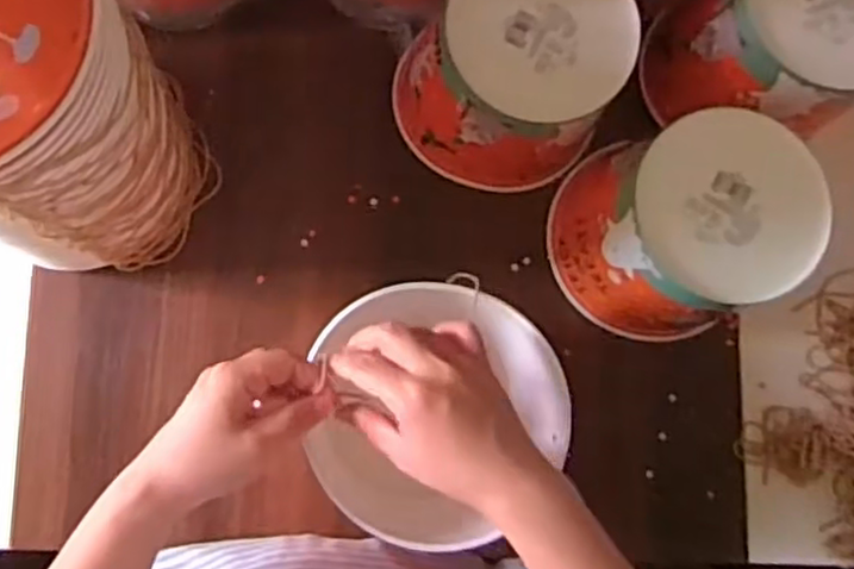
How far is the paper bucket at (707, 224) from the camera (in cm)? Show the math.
Endpoints: (554, 280), (823, 172)
Real size ≈ 20.9 cm
Size in pixels = √((823 - 554)² + (280 - 172)²) = 290 px
Focal length ≈ 820 px
Distance from the camera = focal length × real size / size in pixels = 820 × 20.9 / 290 = 59.1 cm
